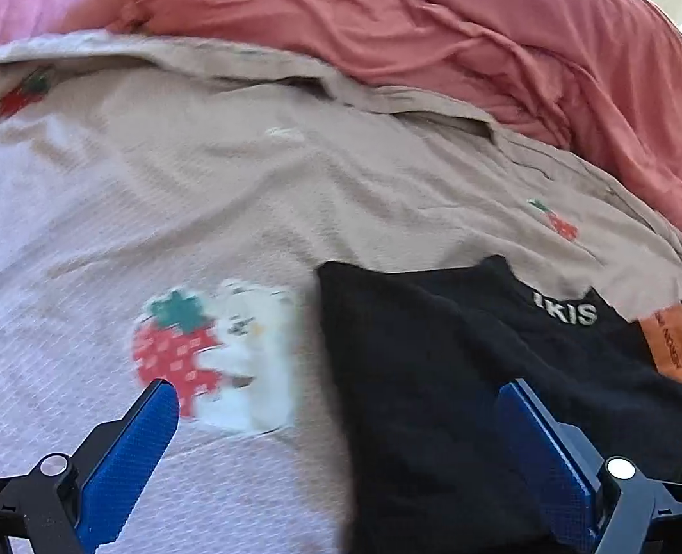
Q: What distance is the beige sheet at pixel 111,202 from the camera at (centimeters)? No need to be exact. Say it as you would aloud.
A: twenty-two centimetres
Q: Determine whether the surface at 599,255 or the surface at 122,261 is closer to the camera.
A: the surface at 122,261
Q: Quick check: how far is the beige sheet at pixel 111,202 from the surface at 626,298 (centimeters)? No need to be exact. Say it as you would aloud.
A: fifty centimetres
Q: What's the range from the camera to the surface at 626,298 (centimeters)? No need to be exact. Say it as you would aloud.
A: thirty-seven centimetres
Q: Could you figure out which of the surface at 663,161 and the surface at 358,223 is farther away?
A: the surface at 663,161
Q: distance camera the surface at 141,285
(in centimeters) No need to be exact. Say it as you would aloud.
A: nineteen centimetres
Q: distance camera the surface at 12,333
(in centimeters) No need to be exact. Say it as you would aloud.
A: fifteen centimetres
